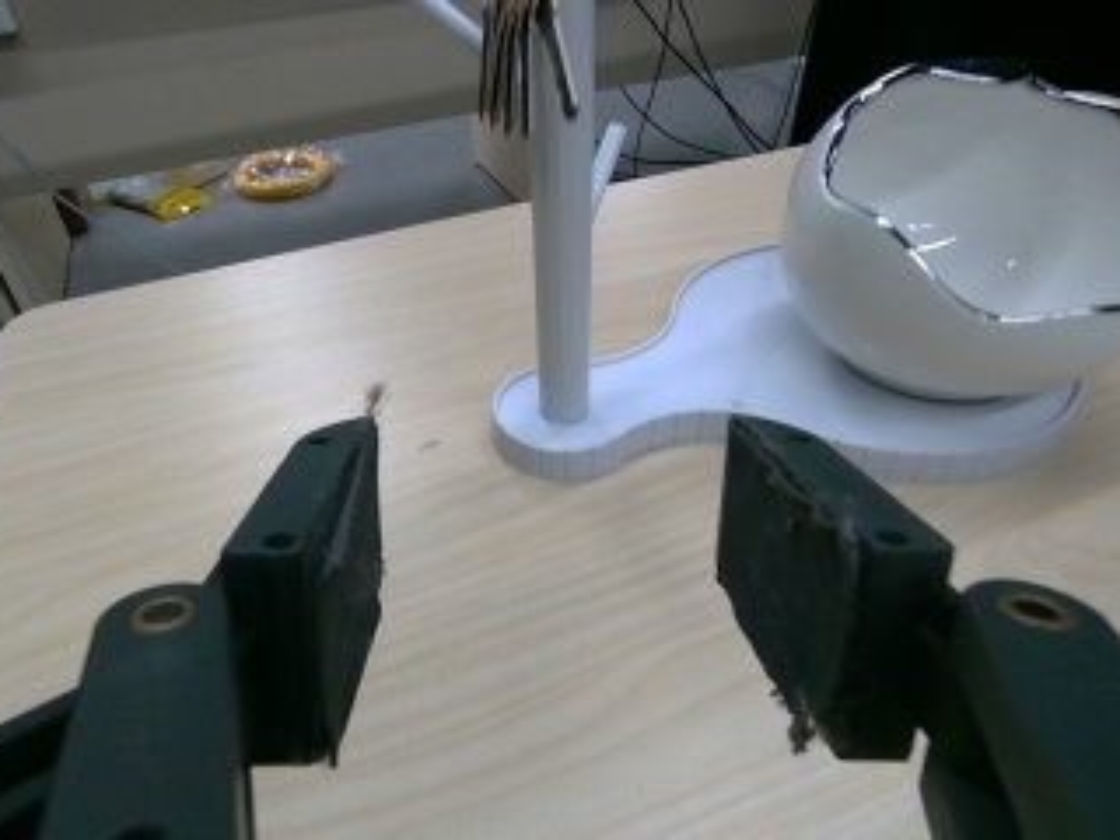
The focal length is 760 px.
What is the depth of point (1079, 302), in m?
0.296
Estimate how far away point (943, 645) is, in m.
0.069
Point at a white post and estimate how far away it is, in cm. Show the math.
Pixel: (561, 138)
Edge pixels: (533, 211), (589, 211)
Size in the image = 589 − 533 = 56 px
Physical size ≈ 1.8 cm
Depth = focal length × physical size / size in the image = 760 × 1.8 / 56 = 24.4 cm
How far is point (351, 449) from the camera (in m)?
0.092
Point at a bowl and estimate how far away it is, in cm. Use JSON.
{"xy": [1002, 225], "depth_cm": 32.0}
